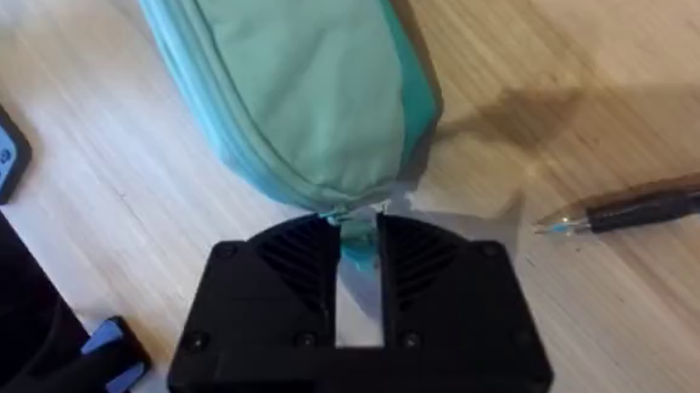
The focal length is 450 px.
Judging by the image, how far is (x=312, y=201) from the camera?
178 millimetres

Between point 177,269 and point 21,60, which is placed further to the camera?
point 21,60

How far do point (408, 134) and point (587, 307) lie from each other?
0.109 meters

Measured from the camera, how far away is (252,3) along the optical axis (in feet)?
0.460

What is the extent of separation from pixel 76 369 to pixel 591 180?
31.8cm

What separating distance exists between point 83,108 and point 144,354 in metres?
0.174

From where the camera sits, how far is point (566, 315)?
0.657 ft

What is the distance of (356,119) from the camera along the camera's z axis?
0.568 feet

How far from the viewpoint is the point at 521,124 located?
0.630 feet

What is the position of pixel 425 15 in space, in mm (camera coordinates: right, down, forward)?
(34, -82, 199)

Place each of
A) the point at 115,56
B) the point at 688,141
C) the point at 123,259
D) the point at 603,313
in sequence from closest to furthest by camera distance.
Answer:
the point at 688,141, the point at 603,313, the point at 115,56, the point at 123,259

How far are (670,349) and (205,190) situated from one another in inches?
9.62

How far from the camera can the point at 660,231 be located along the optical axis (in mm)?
180

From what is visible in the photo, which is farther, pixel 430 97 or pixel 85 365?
pixel 85 365

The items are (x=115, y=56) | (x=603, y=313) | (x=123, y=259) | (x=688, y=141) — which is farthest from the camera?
(x=123, y=259)

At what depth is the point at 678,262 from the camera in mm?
179

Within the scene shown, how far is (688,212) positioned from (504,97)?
82 mm

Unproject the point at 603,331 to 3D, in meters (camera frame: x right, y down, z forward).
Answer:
(0.111, 0.059, 0.195)

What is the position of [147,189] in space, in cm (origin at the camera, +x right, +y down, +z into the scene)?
(-12.9, -0.5, 28.6)

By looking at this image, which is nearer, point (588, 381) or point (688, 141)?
point (688, 141)

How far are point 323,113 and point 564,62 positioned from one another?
4.08 inches

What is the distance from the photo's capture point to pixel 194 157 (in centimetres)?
26.6

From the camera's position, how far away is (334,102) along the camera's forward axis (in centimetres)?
15.6
